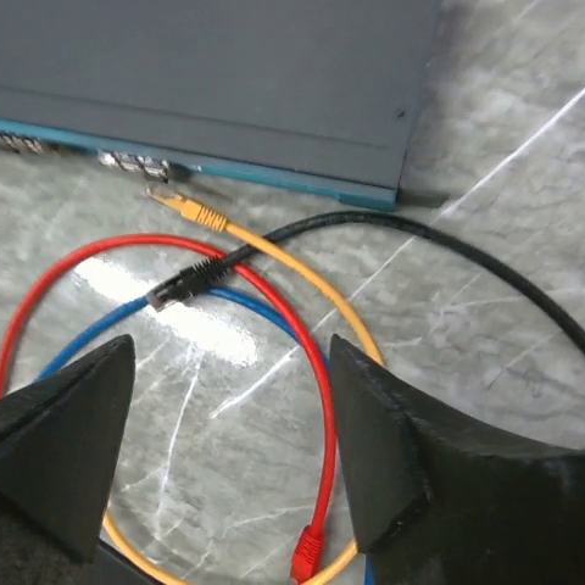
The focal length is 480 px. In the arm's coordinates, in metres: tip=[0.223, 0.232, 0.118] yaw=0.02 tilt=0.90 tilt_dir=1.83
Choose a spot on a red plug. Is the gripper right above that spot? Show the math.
Red plug: at (307, 553)
Where the gripper would land: (292, 323)
Offset right in the picture ≈ 0.010 m
Offset up in the picture ≈ -0.117 m
Picture right, in the arm's axes = (cos(yaw), sin(yaw)) = (cos(0.02), sin(0.02)) = (1.000, 0.020)
Picture up, in the arm's axes = (-sin(yaw), cos(yaw)) = (-0.020, 1.000)
Move = offset right × picture right + offset up × picture up = 0.010 × (1.000, 0.020) + (-0.117) × (-0.020, 1.000) = (0.012, -0.117) m
Goal = tip + move = (0.223, 0.232) + (0.012, -0.117) = (0.235, 0.115) m
Length of the move = √(0.012² + (-0.117)²) = 0.118 m
Lined up (within 0.02 m)? 0.118 ≥ 0.02, so no
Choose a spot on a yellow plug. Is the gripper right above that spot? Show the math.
Yellow plug: at (189, 207)
Where the gripper would land: (292, 323)
Offset right in the picture ≈ -0.050 m
Offset up in the picture ≈ 0.059 m
Picture right, in the arm's axes = (cos(yaw), sin(yaw)) = (cos(0.02), sin(0.02)) = (1.000, 0.020)
Picture up, in the arm's axes = (-sin(yaw), cos(yaw)) = (-0.020, 1.000)
Move = offset right × picture right + offset up × picture up = -0.050 × (1.000, 0.020) + 0.059 × (-0.020, 1.000) = (-0.051, 0.058) m
Goal = tip + move = (0.223, 0.232) + (-0.051, 0.058) = (0.172, 0.290) m
Length of the move = √((-0.051)² + 0.058²) = 0.077 m
Lined up (within 0.02 m)? 0.077 ≥ 0.02, so no
